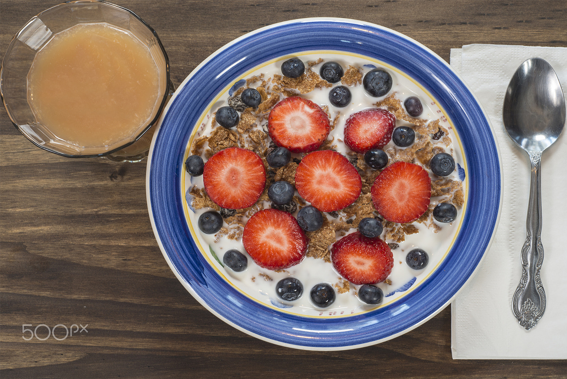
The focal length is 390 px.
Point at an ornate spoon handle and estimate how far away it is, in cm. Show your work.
Position in the image: (532, 257)
Edge pixels: (527, 328), (537, 151)
Span in pixels = sqrt((537 - 527)^2 + (328 - 151)^2) = 177 px
Actual span ≈ 11.9 cm
Depth = focal length * actual span / span in pixels = 390 * 11.9 / 177 = 26.2 cm
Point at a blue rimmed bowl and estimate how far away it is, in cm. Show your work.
Position in the image: (296, 43)
Edge pixels: (146, 180), (498, 185)
Span in pixels = sqrt((498 - 146)^2 + (185 - 180)^2) = 352 px
Actual span ≈ 22.2 cm
Depth = focal length * actual span / span in pixels = 390 * 22.2 / 352 = 24.6 cm
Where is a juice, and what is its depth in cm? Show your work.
Position in the image: (94, 85)
Edge pixels: (28, 86), (158, 84)
Span in pixels = sqrt((158 - 28)^2 + (86 - 84)^2) = 130 px
Actual span ≈ 7.7 cm
Depth = focal length * actual span / span in pixels = 390 * 7.7 / 130 = 23.1 cm
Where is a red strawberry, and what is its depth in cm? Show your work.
Position in the image: (274, 239)
Edge pixels: (246, 222), (303, 257)
Span in pixels = sqrt((303 - 246)^2 + (257 - 222)^2) = 67 px
Actual span ≈ 4.1 cm
Depth = focal length * actual span / span in pixels = 390 * 4.1 / 67 = 23.9 cm
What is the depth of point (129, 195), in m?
0.28
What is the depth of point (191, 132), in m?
0.25
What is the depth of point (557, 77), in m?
0.27
